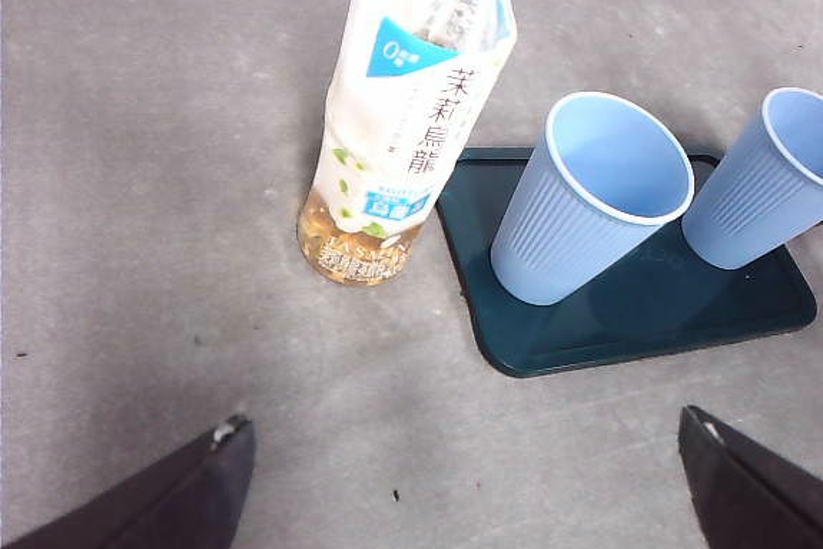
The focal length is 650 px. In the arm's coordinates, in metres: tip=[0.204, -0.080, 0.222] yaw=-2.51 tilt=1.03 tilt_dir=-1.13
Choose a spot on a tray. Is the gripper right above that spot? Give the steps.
Tray: at (660, 301)
Where the gripper would land: below the image
Error right in the image: about 0.187 m
Error up in the image: about 0.189 m
Image right, in the arm's axes = (cos(yaw), sin(yaw)) = (cos(-2.51), sin(-2.51)) = (-0.807, -0.590)
Image up, in the arm's axes = (-sin(yaw), cos(yaw)) = (0.590, -0.807)
Move = error right * image right + error up * image up = 0.187 * (-0.807, -0.590) + 0.189 * (0.590, -0.807) = (-0.039, -0.263) m
Goal = tip + move = (0.204, -0.080) + (-0.039, -0.263) = (0.165, -0.343) m
Length of the move = sqrt((-0.039)^2 + (-0.263)^2) = 0.266 m
Lined up (within 0.02 m)? 0.266 >= 0.02, so no
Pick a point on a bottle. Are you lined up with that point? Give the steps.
Bottle: at (427, 43)
Where the gripper would land: below the image
Error right in the image: about -0.009 m
Error up in the image: about 0.153 m
Image right, in the arm's axes = (cos(yaw), sin(yaw)) = (cos(-2.51), sin(-2.51)) = (-0.807, -0.590)
Image up, in the arm's axes = (-sin(yaw), cos(yaw)) = (0.590, -0.807)
Move = error right * image right + error up * image up = -0.009 * (-0.807, -0.590) + 0.153 * (0.590, -0.807) = (0.098, -0.118) m
Goal = tip + move = (0.204, -0.080) + (0.098, -0.118) = (0.302, -0.198) m
Length of the move = sqrt(0.098^2 + (-0.118)^2) = 0.153 m
Lined up (within 0.02 m)? 0.153 >= 0.02, so no
